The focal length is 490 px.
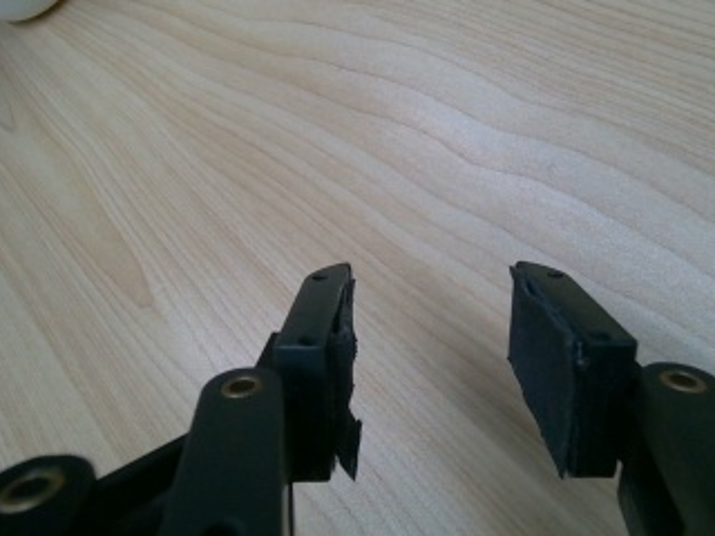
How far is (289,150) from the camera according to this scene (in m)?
0.182

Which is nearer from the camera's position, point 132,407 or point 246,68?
point 132,407

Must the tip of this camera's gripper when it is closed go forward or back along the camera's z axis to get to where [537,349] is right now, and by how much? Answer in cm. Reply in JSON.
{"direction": "back", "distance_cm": 2.9}

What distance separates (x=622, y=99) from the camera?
144mm

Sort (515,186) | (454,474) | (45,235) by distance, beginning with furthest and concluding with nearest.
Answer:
(45,235)
(515,186)
(454,474)

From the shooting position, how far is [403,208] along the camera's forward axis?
157 millimetres

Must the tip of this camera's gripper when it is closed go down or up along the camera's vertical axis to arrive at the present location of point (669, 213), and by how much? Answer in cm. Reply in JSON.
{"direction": "up", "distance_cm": 2.2}

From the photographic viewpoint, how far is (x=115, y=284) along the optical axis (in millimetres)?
189

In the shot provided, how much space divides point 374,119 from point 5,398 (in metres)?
0.170

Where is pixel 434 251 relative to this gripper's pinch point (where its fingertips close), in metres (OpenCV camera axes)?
(0.007, -0.012, 0.037)

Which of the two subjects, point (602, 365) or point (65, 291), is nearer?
point (602, 365)

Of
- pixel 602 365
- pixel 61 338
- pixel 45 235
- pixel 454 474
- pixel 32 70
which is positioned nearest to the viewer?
pixel 602 365

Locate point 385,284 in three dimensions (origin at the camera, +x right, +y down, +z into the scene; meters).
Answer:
(0.009, 0.005, 0.150)

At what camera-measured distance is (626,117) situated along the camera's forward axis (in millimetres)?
141

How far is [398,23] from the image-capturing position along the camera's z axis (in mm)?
186

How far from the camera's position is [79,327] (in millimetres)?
187

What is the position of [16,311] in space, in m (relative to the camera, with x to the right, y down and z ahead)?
(-0.135, 0.017, 0.202)

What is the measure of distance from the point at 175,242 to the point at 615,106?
0.158m

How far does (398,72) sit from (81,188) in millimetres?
143

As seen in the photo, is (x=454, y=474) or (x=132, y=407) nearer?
(x=454, y=474)

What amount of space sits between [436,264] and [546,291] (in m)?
0.065

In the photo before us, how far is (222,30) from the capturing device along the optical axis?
220mm

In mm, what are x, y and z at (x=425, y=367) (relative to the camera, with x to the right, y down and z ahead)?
(20, 28, 137)

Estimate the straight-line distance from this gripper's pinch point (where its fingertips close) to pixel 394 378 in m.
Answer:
0.038

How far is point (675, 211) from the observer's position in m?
0.128

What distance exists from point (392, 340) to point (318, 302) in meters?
0.062
